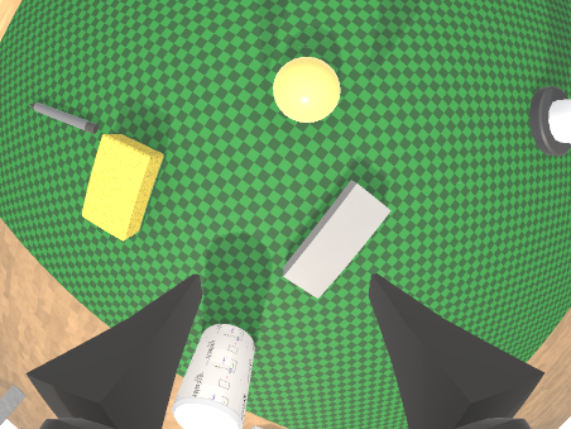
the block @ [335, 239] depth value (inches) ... 10
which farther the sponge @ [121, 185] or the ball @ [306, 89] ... sponge
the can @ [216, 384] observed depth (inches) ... 9
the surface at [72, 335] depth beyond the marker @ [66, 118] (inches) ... 37
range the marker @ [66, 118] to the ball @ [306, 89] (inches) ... 11
